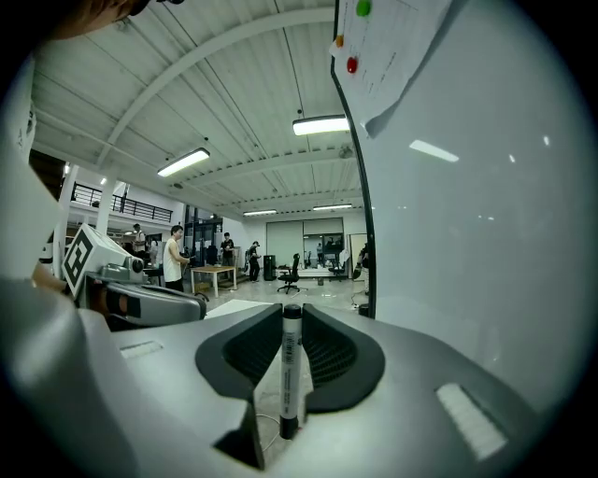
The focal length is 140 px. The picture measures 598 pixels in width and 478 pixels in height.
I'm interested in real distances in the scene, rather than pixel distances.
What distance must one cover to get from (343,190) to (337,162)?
1.559 m

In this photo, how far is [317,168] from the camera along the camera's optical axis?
2.850 metres

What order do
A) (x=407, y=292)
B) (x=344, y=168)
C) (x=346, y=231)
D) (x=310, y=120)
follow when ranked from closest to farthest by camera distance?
(x=407, y=292), (x=310, y=120), (x=344, y=168), (x=346, y=231)

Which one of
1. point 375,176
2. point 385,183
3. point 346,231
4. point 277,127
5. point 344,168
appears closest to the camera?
point 385,183

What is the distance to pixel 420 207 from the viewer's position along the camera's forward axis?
0.097 metres

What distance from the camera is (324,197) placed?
421.5 cm

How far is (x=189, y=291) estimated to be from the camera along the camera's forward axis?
347.2cm

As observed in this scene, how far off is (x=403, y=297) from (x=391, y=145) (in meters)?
0.166

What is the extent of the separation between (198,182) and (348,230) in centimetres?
473.7

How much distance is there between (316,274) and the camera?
5.267 m

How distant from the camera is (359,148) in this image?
0.687 ft

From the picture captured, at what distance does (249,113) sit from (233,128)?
37.2 centimetres

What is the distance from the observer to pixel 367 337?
61 mm

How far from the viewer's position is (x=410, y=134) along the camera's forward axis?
0.295 feet

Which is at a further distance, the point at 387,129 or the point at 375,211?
the point at 375,211

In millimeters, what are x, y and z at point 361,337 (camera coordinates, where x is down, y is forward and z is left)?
(53, 61, -34)

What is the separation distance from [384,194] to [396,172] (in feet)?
0.115

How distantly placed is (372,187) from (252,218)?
16.272 feet

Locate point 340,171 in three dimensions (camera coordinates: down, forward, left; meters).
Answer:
(-1.466, 2.939, -0.984)

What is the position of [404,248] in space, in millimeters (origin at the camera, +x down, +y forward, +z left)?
(13, 123, -109)

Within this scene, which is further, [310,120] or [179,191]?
[179,191]

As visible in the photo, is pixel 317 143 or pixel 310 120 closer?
pixel 310 120

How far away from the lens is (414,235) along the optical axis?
0.353 feet
